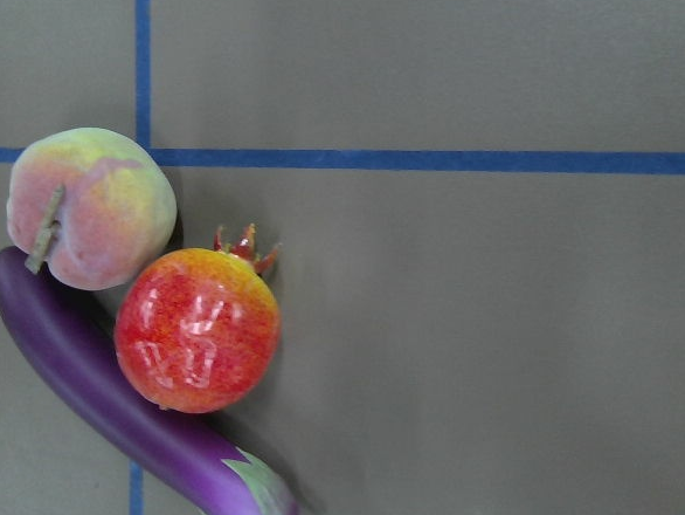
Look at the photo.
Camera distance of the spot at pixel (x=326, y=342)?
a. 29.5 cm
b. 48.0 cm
a
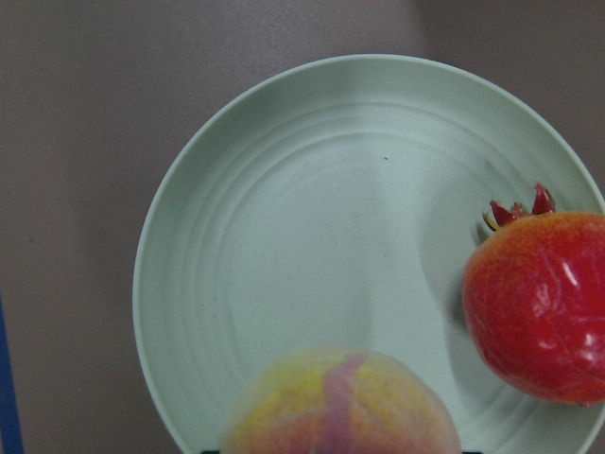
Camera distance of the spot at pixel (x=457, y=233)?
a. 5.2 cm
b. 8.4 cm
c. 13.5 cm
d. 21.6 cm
d
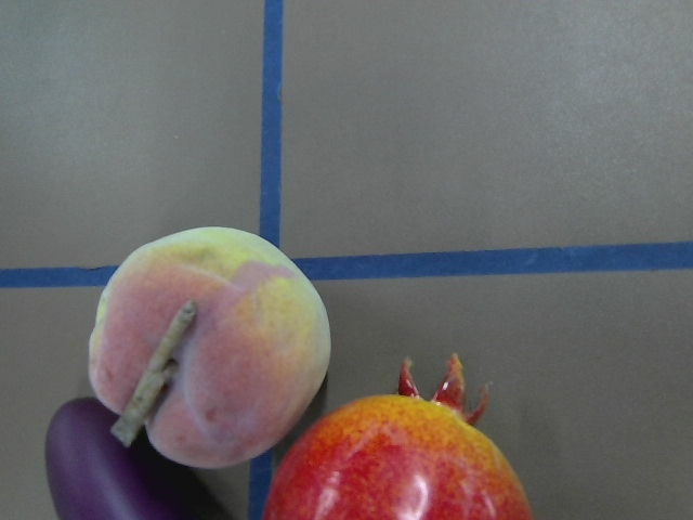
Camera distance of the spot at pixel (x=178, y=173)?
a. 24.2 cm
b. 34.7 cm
a
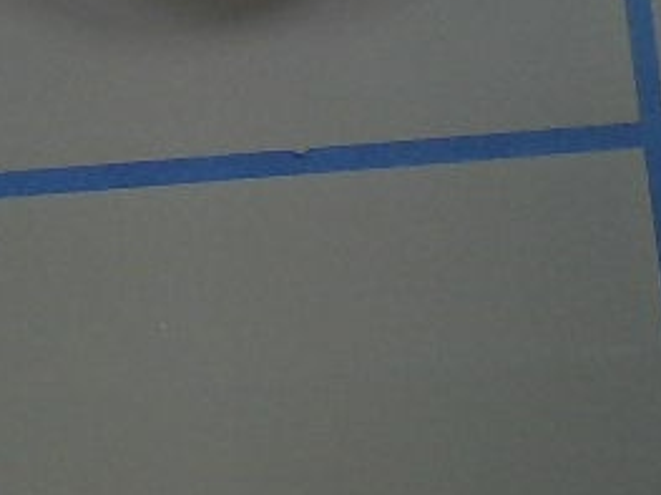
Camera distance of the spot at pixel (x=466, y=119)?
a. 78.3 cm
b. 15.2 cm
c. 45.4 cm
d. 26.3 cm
c
